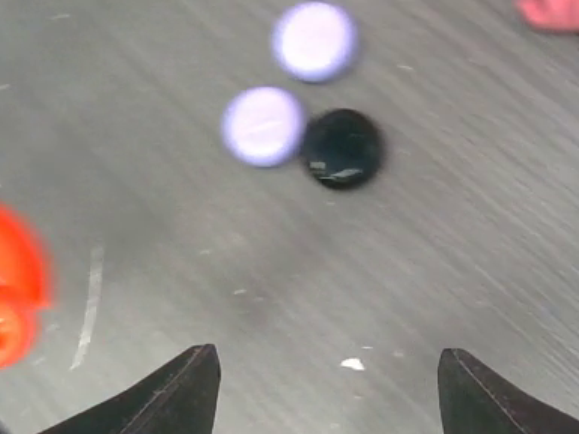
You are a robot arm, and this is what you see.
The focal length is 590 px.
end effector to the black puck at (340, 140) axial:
20.4 centimeters
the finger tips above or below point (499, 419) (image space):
above
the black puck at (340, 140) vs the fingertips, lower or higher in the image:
higher
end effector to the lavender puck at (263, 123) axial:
21.8 centimeters
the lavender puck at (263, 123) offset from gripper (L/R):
4.0 centimeters left
